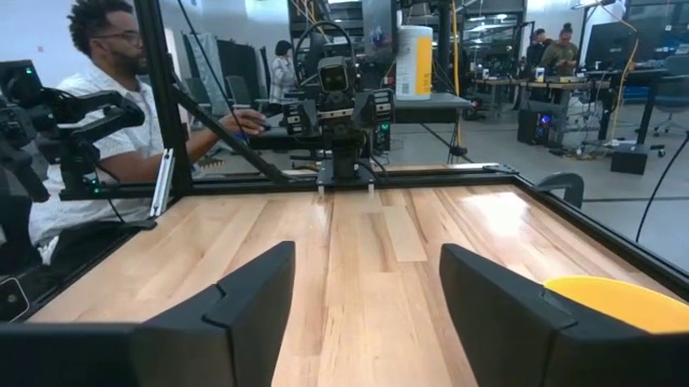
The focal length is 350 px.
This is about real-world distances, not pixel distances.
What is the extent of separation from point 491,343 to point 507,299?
0.045 ft

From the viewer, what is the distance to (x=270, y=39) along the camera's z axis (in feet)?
11.886

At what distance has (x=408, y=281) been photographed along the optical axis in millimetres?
422

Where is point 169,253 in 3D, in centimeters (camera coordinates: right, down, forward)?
(-25.3, 8.6, 51.2)

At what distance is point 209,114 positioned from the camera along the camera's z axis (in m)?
0.725

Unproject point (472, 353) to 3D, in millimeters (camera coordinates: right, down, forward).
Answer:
(32, 39, 85)

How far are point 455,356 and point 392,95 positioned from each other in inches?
15.89

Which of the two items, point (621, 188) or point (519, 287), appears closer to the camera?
point (519, 287)

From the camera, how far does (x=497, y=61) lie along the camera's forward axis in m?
4.435

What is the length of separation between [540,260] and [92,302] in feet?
1.820

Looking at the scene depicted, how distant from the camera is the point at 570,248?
0.478 meters

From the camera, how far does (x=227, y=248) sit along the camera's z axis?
517mm

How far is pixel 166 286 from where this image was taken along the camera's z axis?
0.429 meters

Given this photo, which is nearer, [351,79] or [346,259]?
[346,259]

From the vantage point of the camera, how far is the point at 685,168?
3397 mm

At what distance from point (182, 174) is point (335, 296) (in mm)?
487

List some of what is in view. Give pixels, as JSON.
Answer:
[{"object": "person", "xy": [118, 67]}]

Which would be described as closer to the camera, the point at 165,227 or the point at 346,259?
the point at 346,259
